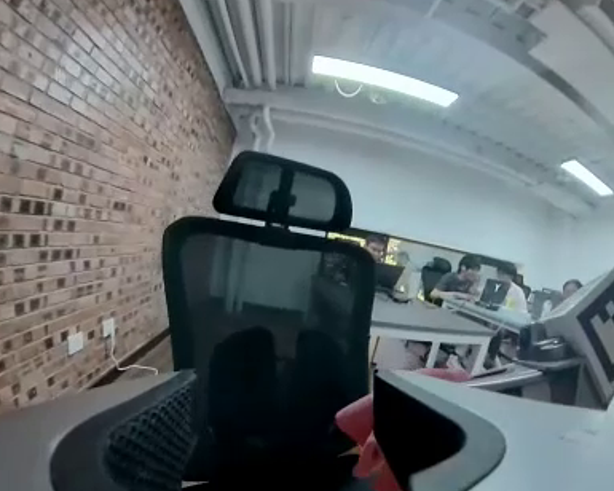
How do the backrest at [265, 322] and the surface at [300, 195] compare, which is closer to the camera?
The backrest at [265, 322] is the nearer one.
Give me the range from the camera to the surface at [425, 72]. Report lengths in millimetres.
Roughly 1962 millimetres from the viewpoint.
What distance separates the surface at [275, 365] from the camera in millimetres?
Roughly 450 millimetres.
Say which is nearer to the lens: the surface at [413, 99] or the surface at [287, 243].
the surface at [287, 243]
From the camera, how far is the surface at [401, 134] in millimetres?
Approximately 2496 millimetres.
